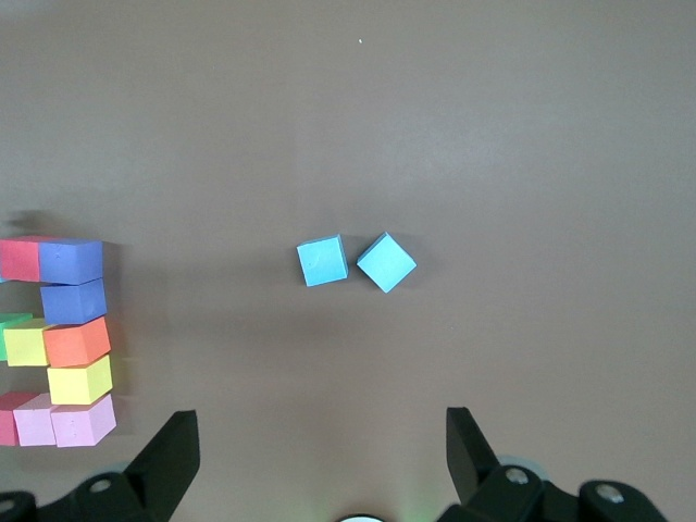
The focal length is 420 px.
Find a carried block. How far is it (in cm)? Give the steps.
Location: (81, 303)
Opposite edges: (72, 286), (77, 324)
Size in pixels = √((77 − 72)² + (324 − 286)²) = 38 px
Actual size ≈ 5.9 cm
Distance = focal length × actual size ÷ size in pixels = 420 × 5.9 ÷ 38 = 65.2 cm
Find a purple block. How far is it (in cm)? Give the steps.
Location: (78, 424)
Opposite edges: (80, 405), (89, 444)
Size in pixels = √((89 − 80)² + (444 − 405)²) = 40 px
Actual size ≈ 6.5 cm
Distance = focal length × actual size ÷ size in pixels = 420 × 6.5 ÷ 40 = 68.2 cm
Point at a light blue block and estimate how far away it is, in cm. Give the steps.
Location: (385, 261)
Opposite edges: (370, 247), (402, 278)
Size in pixels = √((402 − 370)² + (278 − 247)²) = 45 px
Actual size ≈ 6.4 cm
Distance = focal length × actual size ÷ size in pixels = 420 × 6.4 ÷ 45 = 59.7 cm
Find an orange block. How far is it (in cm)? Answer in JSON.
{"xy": [81, 345], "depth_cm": 64.1}
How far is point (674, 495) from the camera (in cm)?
68.8
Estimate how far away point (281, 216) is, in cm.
65.1
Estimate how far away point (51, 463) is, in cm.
74.8
